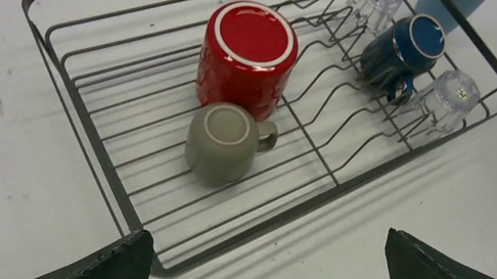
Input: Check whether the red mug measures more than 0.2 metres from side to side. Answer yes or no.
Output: No.
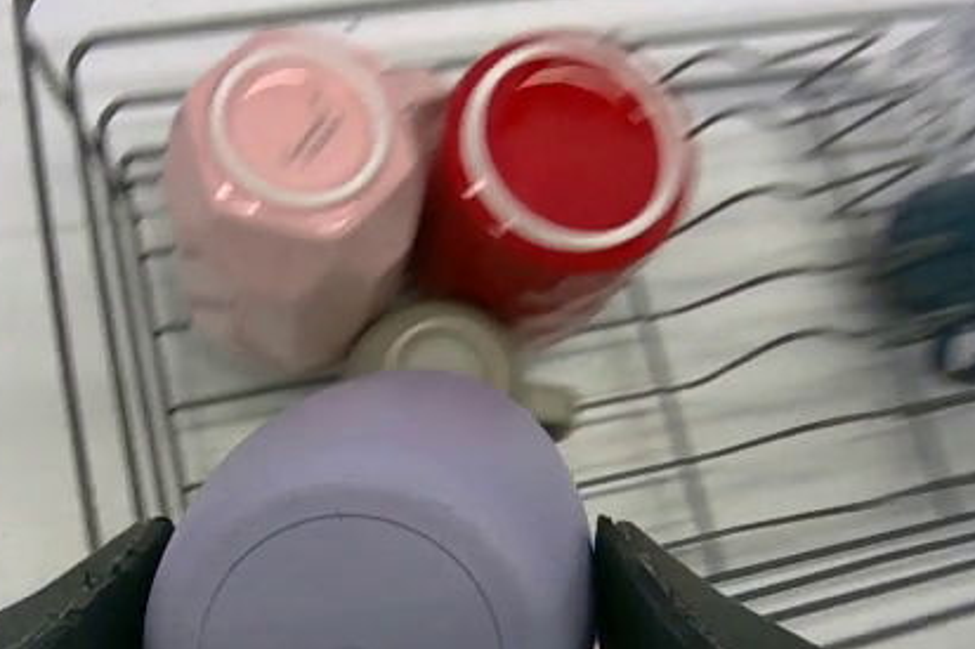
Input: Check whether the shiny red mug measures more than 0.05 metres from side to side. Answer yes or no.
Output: Yes.
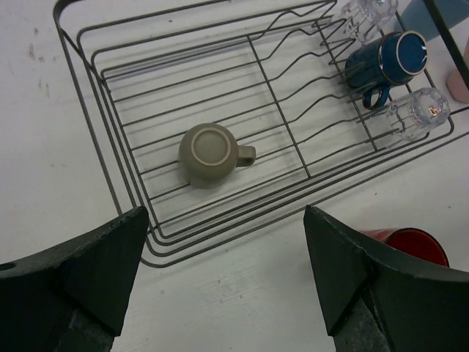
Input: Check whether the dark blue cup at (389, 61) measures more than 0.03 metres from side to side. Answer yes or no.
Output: Yes.
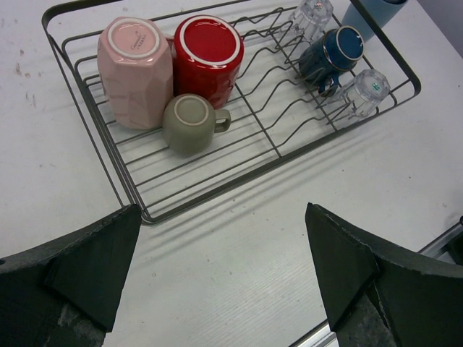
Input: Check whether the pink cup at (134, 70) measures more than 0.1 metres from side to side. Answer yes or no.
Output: No.
